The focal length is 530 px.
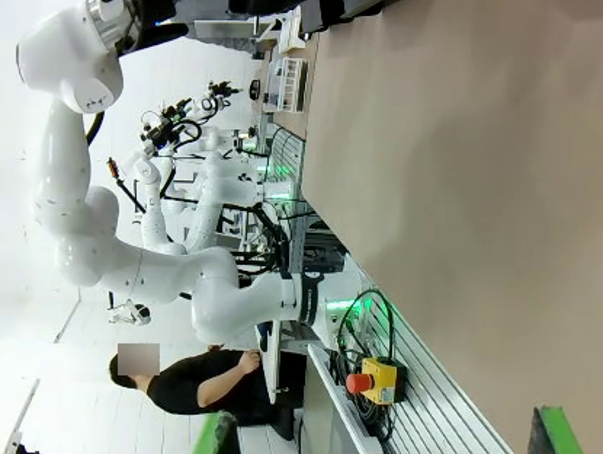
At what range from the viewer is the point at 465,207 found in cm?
49.7

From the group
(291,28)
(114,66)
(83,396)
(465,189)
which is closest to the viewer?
(465,189)

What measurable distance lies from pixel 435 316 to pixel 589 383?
0.25 meters

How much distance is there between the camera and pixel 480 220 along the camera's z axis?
1.529ft

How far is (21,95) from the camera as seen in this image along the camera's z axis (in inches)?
160.85

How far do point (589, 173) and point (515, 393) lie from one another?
7.32 inches

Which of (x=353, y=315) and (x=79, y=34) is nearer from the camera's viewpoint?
(x=79, y=34)

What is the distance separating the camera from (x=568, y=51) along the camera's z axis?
348 mm

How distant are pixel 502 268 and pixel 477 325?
0.07 m

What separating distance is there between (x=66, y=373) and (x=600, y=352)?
13.194ft

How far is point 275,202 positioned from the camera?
93.92 inches

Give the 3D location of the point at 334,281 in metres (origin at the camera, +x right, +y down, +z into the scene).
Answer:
(0.076, 0.124, 1.202)

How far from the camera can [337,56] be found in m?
1.10

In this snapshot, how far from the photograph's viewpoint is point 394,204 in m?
0.69

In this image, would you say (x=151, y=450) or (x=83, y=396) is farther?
(x=83, y=396)

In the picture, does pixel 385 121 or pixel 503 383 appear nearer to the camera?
pixel 503 383

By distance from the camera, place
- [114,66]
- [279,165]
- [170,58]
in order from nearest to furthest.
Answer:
1. [114,66]
2. [279,165]
3. [170,58]

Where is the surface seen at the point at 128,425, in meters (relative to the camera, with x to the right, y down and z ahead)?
(-1.154, 1.249, 3.140)

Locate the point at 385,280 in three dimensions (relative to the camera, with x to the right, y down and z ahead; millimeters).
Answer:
(112, 71, 697)

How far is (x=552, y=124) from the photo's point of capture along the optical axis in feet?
1.20

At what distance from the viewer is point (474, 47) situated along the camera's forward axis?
19.51 inches

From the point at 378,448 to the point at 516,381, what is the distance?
2.247 feet

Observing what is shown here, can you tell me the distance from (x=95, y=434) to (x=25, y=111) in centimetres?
276.7
